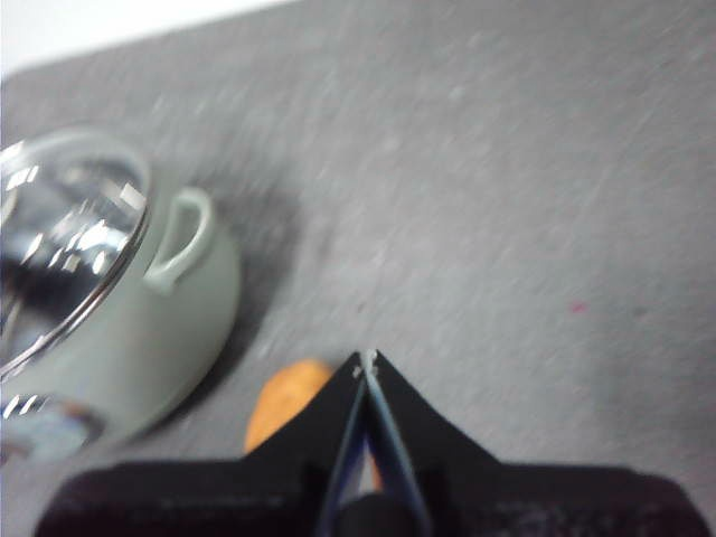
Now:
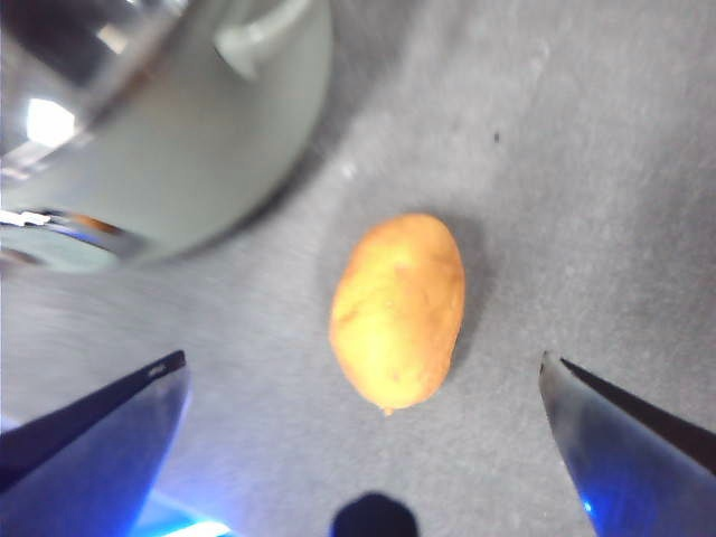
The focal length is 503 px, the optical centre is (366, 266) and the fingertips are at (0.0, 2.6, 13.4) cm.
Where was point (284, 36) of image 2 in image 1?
[190, 259]
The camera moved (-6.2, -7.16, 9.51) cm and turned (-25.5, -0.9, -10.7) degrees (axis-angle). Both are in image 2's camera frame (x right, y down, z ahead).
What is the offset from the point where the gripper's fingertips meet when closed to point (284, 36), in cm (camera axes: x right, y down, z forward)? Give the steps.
In image 1: (190, 259)
Lens distortion: small
Corrected for the turn = (190, 259) rotated by (25.5, 0.9, 10.7) degrees = (204, -19)
Parallax in x = 204 - 284 = -80 px
Pixels from centre = 204 - 366 = -162 px
Depth = (focal length × move right - pixels from centre × move ahead) / parallax = (503 × (-6.2) - (-162) × 9.51) / (-80) = (-3118.6 - (-1540.62)) / (-80) = -1577.98 / (-80) = 19.7 cm
Right of the camera = (x - centre x) × depth / focal length = (284 - 366) × 19.7 / 503 = -3.2 cm
Down from the camera = (y - centre y) × depth / focal length = (36 - 266) × 19.7 / 503 = -9.0 cm
From the fingertips = (right, down, depth) - fingertips = (-3.2, -9.0, 19.7) - (0.0, 2.6, 13.4) = (-3.2, -11.6, 6.3) cm
If I closed now, would that point be between the fingertips? no
